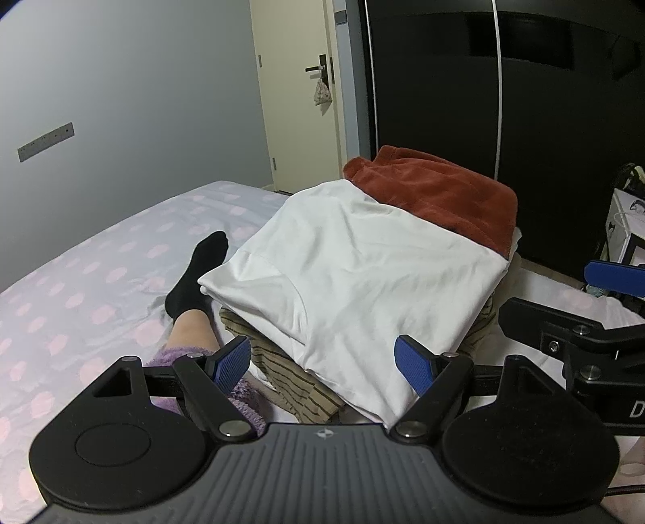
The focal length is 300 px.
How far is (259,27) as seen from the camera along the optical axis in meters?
1.611

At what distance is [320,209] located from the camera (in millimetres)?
442

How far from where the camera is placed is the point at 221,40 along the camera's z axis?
1545mm

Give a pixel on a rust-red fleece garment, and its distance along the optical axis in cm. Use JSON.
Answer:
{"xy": [440, 194], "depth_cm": 43.8}

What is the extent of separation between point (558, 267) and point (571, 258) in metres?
0.100

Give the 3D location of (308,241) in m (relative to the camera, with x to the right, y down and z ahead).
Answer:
(-0.020, -0.033, 0.381)

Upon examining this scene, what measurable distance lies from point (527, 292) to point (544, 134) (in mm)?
1126

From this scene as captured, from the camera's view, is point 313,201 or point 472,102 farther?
point 472,102

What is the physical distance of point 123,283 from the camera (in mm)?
649

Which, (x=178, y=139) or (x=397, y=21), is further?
(x=178, y=139)

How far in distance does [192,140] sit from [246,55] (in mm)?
761

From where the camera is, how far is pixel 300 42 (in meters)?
1.521

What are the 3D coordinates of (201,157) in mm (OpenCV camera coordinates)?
(-839, -749, 1821)

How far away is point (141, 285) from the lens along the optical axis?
24.78 inches

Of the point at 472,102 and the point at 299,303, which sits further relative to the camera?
the point at 472,102

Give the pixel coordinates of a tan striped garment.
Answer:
[290, 375]

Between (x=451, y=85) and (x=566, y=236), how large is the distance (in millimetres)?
1005

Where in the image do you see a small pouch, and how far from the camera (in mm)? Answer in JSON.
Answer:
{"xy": [321, 93], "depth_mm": 1660}

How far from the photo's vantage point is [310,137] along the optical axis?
6.221ft

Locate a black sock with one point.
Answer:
[202,270]

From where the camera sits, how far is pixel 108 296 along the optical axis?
1.993 feet
